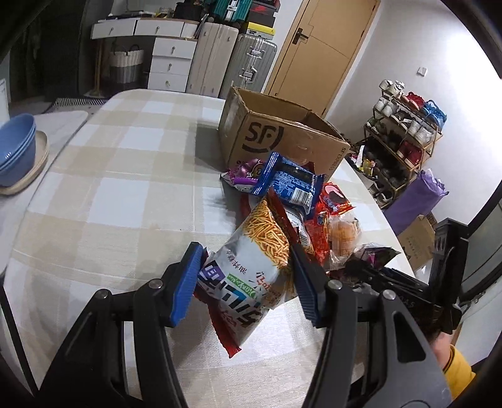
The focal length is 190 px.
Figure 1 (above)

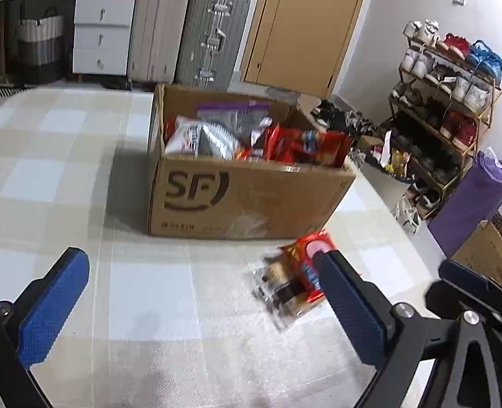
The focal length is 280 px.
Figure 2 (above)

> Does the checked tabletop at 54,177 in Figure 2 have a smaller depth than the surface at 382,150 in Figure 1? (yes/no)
yes
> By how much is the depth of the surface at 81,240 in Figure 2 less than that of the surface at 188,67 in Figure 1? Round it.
124 centimetres
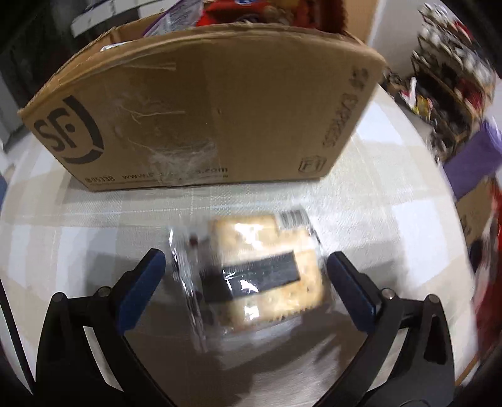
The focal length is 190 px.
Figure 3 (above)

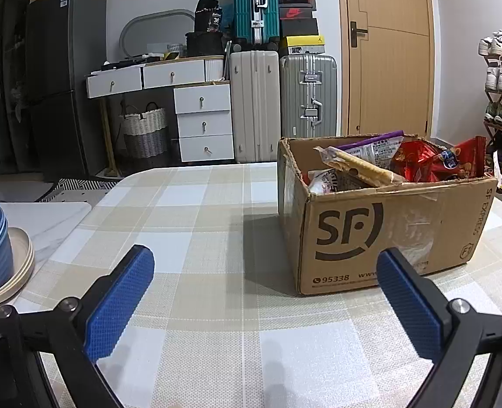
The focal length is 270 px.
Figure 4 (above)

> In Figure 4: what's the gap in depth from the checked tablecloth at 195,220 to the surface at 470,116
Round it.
134 centimetres
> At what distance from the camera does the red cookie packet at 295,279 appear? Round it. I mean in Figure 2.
31 centimetres
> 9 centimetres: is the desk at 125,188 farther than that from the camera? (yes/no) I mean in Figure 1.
yes
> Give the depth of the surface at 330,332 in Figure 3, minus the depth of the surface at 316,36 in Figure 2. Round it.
-224 centimetres
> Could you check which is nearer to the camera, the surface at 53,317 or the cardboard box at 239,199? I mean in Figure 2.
the surface at 53,317
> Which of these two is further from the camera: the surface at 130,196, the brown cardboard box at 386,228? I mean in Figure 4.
the surface at 130,196
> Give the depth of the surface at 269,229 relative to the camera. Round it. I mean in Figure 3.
11 centimetres
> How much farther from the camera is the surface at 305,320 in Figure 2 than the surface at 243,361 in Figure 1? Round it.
17 centimetres
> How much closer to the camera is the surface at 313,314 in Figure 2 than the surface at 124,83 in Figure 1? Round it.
115 centimetres
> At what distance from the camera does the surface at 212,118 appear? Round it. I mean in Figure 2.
35 centimetres
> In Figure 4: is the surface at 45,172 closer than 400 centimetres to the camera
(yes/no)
yes
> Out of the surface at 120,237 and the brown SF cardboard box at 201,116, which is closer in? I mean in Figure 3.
the brown SF cardboard box at 201,116
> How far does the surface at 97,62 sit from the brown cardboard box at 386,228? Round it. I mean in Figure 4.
255 centimetres
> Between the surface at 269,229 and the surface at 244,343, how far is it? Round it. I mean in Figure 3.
9 centimetres
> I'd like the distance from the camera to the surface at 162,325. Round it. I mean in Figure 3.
11 centimetres
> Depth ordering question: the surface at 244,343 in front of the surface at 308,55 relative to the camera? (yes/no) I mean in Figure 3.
no
